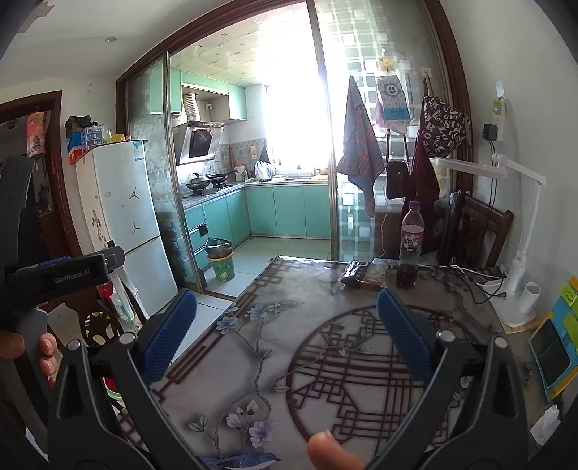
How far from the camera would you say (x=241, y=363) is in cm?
39.3

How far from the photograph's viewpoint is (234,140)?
341.3 cm

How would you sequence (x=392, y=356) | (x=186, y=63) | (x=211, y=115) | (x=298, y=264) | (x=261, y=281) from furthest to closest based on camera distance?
(x=211, y=115)
(x=186, y=63)
(x=298, y=264)
(x=261, y=281)
(x=392, y=356)

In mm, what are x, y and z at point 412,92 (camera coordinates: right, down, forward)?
(639, -684, 853)

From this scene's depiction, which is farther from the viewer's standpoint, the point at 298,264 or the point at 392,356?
the point at 298,264

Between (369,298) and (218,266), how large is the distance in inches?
69.18

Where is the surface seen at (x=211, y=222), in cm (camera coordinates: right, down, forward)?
(-86.5, -4.1, 240.8)

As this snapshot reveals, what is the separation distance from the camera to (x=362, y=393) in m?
0.296

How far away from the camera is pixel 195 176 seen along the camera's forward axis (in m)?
2.539

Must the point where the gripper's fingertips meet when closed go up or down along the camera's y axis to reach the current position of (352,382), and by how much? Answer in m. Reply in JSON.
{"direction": "down", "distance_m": 0.252}

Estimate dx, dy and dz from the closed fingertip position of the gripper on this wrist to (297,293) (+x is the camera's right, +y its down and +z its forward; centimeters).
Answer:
(2.7, 15.7, 49.2)

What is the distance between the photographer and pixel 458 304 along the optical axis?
0.447 m

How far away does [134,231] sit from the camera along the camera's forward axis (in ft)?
4.753

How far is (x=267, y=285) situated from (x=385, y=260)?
0.734 m

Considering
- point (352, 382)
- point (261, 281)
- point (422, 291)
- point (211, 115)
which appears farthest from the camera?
point (211, 115)

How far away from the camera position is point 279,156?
3.271m

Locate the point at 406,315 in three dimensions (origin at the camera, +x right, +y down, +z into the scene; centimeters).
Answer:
(5.7, 4.3, 8.9)

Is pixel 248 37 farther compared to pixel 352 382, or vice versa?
pixel 248 37

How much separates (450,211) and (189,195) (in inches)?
103.39

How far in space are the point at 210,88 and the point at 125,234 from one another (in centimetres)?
210.4

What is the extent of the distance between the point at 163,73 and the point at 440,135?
6.516ft

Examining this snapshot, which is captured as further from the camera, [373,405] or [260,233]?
[260,233]

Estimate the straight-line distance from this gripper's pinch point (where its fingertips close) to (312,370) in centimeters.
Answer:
34.4

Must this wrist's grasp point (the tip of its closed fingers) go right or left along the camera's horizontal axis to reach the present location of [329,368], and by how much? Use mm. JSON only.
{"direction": "right", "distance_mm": 80}

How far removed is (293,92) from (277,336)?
10.702 feet

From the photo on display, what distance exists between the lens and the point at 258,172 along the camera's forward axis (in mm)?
3157

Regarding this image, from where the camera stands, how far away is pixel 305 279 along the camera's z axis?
2.258ft
